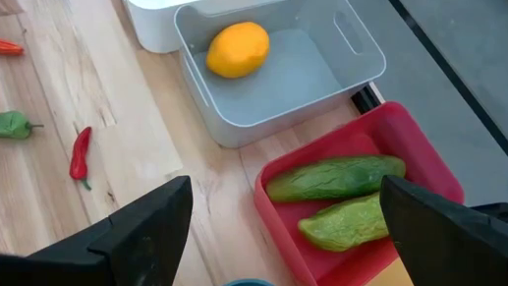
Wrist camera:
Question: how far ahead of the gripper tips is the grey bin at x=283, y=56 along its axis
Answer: about 32.1 cm

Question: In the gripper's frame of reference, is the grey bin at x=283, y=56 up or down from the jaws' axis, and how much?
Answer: up 0.8 cm

